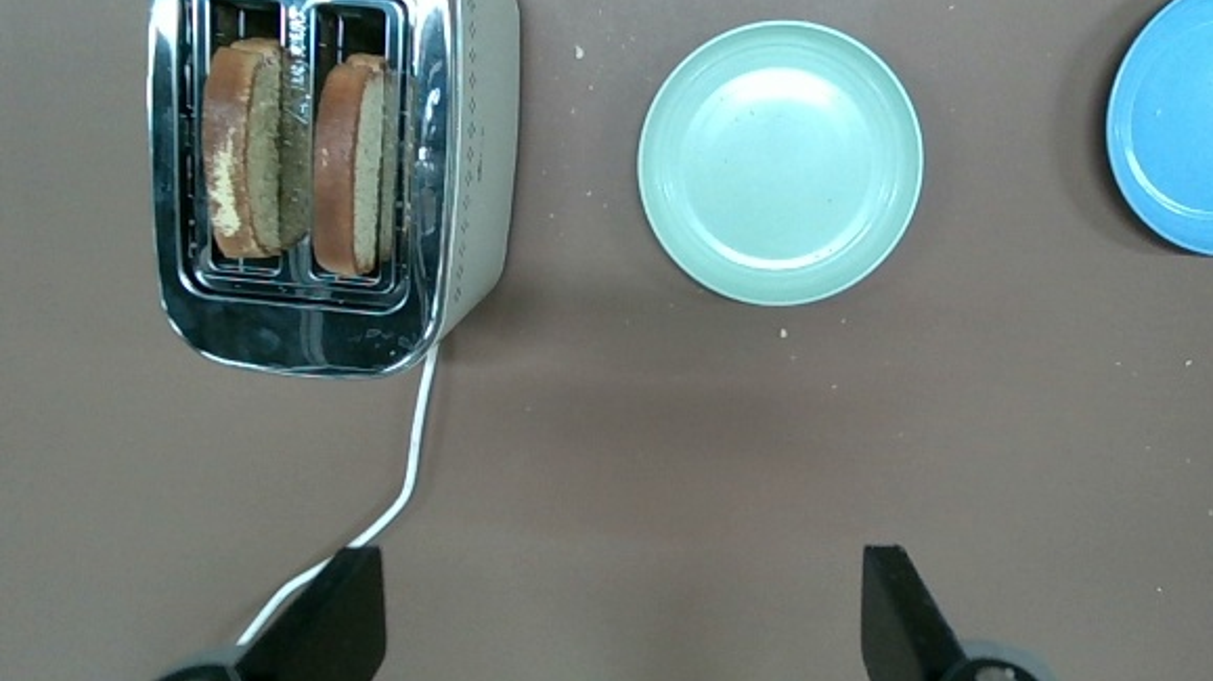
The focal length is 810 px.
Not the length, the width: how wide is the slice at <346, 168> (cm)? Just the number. 3.0
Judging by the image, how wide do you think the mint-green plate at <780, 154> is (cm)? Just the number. 19.8
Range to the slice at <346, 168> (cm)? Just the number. 36.9
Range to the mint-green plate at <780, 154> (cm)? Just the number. 58.0
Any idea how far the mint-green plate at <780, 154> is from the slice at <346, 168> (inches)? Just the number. 12.2
